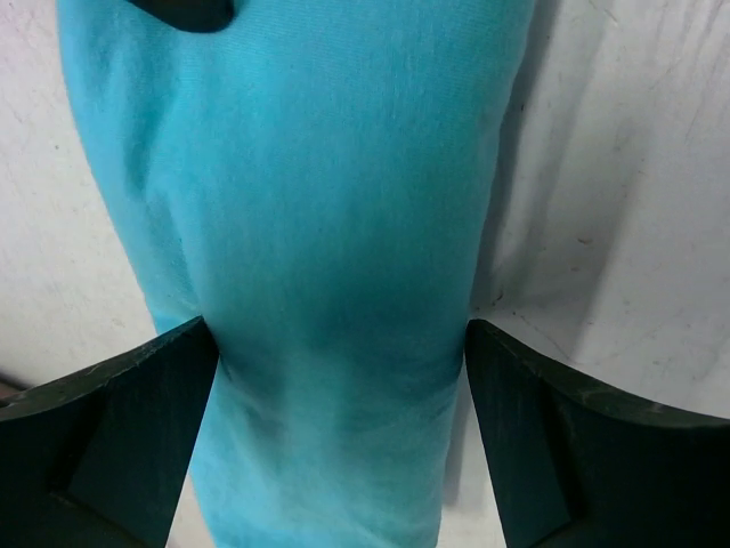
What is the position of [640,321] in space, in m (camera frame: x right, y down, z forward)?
(0.085, 0.013, 0.133)

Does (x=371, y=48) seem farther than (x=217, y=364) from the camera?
No

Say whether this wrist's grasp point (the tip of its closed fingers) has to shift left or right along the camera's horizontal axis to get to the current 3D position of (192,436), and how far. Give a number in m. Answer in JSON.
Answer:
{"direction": "left", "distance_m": 0.042}

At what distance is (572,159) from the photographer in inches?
4.59

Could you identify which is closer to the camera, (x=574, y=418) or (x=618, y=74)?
(x=574, y=418)

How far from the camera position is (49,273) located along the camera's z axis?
24.7 centimetres

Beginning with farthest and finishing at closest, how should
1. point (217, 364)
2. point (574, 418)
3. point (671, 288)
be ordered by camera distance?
point (217, 364)
point (671, 288)
point (574, 418)

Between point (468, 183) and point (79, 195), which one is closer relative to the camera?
point (468, 183)

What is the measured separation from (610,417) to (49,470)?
8.8 centimetres

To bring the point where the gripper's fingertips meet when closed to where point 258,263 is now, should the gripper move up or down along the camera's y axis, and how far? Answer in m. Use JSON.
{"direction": "up", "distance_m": 0.021}

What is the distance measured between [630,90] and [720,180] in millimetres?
31

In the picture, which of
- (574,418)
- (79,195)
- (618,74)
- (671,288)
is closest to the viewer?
(574,418)

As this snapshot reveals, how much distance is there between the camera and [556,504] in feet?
0.27

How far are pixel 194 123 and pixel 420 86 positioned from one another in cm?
5.6

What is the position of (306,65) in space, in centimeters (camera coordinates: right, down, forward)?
(-1.1, -4.6, 9.7)

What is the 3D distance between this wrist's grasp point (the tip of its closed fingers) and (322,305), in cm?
3.0

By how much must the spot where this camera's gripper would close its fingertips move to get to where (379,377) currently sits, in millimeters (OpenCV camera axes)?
(12, 12, -17)

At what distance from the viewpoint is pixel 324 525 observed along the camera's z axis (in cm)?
17.0

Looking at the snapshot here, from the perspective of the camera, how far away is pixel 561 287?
0.14 meters

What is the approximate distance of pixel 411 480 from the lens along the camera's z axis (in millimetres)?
155

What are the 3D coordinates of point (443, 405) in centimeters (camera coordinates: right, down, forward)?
(2.8, 4.1, 14.5)

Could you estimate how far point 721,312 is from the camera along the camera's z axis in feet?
0.40

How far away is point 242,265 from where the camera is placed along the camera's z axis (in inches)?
4.82

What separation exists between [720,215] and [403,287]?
81 millimetres

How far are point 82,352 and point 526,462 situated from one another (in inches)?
11.08

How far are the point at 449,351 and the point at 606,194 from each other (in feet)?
0.20

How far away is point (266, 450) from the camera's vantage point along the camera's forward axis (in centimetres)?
15.7
